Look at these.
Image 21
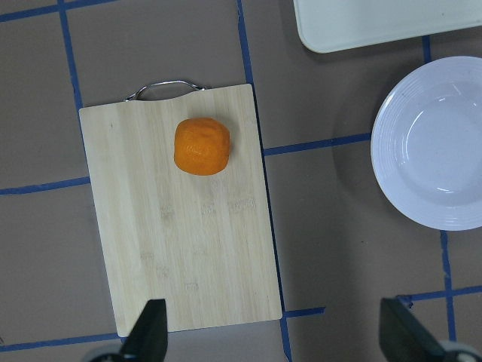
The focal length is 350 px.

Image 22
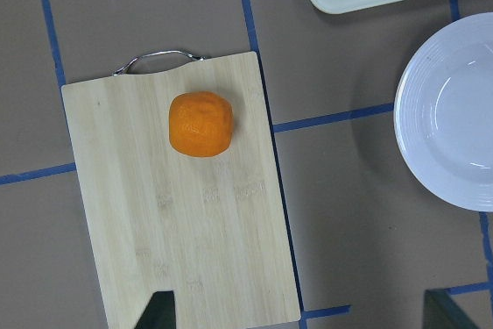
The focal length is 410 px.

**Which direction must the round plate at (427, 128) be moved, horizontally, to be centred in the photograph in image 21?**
left

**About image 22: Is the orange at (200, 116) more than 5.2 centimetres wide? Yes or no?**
Yes.

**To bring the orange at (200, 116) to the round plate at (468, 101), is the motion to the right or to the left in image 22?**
right

